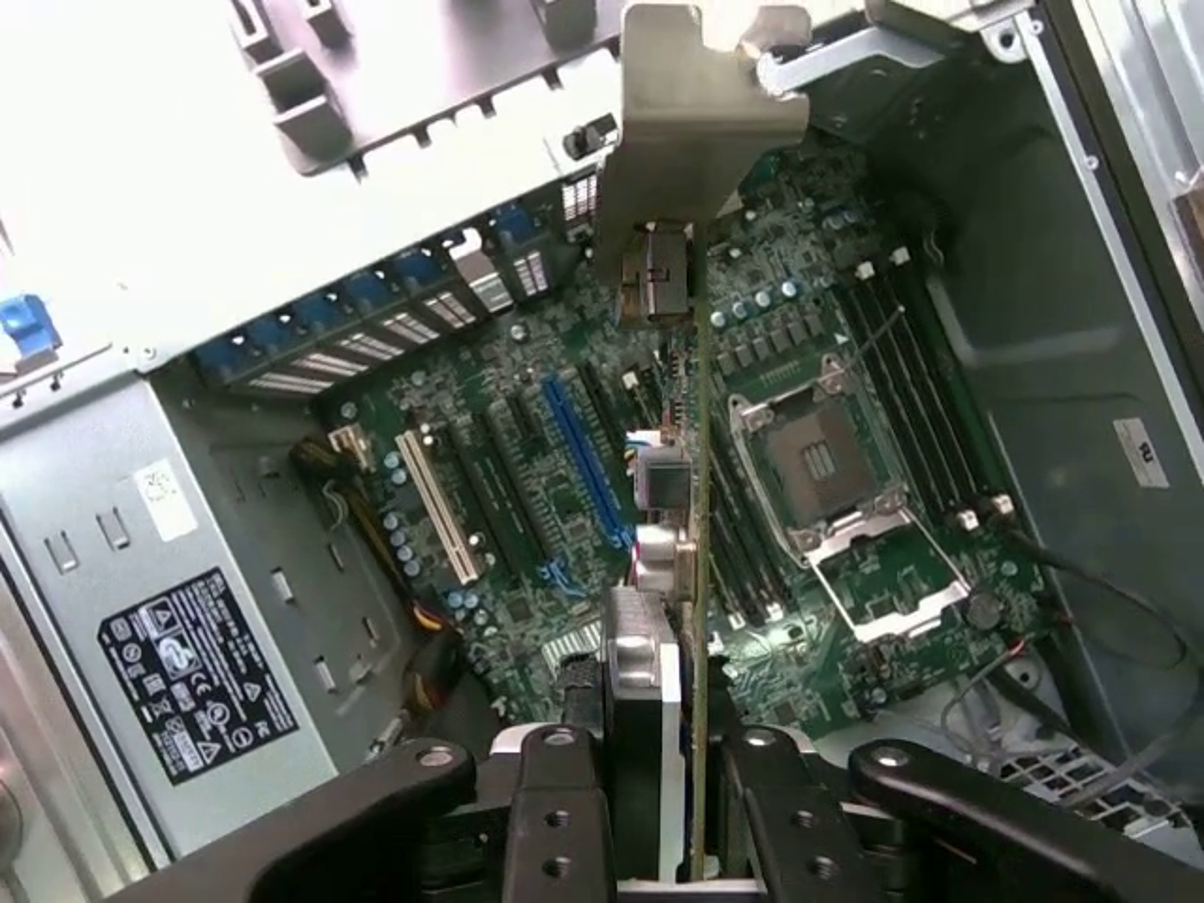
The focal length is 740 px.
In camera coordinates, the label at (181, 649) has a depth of 25.8 cm.
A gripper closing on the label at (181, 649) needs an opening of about 4.9 cm.
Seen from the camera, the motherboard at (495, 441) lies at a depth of 39.4 cm.
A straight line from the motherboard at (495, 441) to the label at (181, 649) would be 18.1 cm long.
